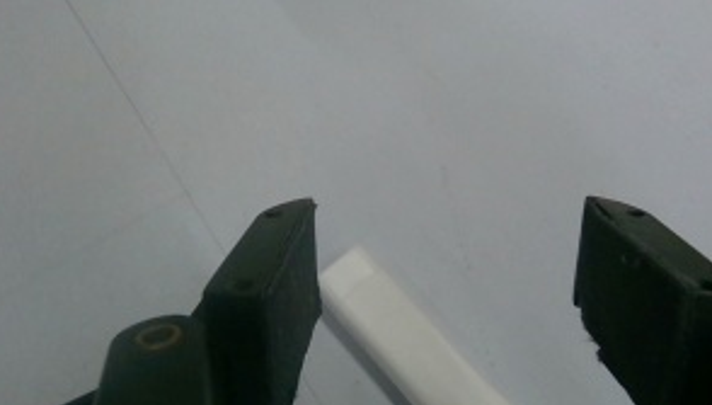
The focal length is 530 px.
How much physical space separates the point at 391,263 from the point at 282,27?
110 mm

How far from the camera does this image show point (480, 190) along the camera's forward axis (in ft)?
0.664

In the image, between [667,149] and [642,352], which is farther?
[667,149]

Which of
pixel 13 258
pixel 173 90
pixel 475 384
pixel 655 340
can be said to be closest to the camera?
pixel 655 340

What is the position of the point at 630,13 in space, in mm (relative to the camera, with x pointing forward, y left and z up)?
(237, -130, 89)

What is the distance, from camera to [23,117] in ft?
0.671

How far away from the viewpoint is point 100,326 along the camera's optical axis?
0.587 feet

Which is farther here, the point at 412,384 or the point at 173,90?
the point at 173,90

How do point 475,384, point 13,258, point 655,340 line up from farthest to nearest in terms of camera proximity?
point 13,258
point 475,384
point 655,340

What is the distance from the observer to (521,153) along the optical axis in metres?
0.209

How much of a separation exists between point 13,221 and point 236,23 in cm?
11.1

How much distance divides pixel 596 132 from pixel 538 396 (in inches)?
4.36

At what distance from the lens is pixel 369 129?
8.23 inches

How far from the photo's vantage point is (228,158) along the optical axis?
0.663 ft

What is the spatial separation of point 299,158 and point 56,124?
90 mm

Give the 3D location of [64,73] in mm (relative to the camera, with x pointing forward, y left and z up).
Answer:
(212, 112, 49)

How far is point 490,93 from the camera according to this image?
218mm

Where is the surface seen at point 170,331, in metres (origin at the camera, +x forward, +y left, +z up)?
(0.071, 0.024, -0.017)

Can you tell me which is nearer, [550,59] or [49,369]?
[49,369]

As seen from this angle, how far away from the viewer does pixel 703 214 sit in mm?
203

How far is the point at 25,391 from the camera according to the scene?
0.171m

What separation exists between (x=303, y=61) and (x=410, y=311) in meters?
0.113
